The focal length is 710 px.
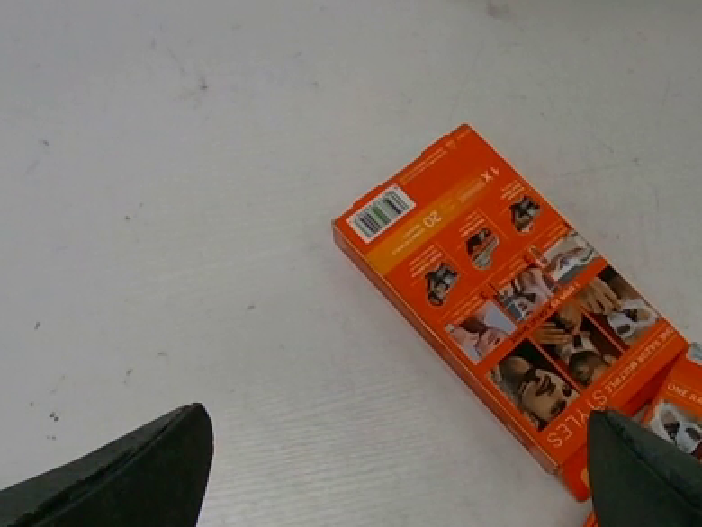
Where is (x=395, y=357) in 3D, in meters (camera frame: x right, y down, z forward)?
(0.024, 0.050, 0.377)

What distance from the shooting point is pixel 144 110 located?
440 mm

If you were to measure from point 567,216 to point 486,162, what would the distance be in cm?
5.9

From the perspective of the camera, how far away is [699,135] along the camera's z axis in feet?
1.407

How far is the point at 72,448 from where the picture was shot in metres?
0.361

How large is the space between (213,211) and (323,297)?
0.266 ft

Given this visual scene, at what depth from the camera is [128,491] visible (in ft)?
0.352

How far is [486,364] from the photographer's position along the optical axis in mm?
349

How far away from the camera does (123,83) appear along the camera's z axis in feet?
1.470

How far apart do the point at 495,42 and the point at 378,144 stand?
0.107m

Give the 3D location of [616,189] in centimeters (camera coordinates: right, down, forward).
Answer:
(15.8, -4.4, 41.4)

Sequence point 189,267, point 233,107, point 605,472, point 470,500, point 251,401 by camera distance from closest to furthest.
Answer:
point 605,472
point 470,500
point 251,401
point 189,267
point 233,107

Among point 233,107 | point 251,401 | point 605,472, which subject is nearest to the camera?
point 605,472

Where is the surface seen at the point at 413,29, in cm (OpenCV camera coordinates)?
(4.0, -14.7, 46.2)

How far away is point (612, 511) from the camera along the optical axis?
0.401ft

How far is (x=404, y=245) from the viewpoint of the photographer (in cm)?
37.5

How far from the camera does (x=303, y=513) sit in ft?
1.133

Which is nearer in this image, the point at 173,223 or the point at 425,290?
the point at 425,290

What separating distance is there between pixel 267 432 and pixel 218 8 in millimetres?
270

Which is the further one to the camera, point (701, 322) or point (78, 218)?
point (78, 218)

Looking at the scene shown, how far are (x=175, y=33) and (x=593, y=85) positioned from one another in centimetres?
26.1

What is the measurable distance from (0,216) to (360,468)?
24.3 centimetres

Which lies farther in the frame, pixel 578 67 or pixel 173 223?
pixel 578 67
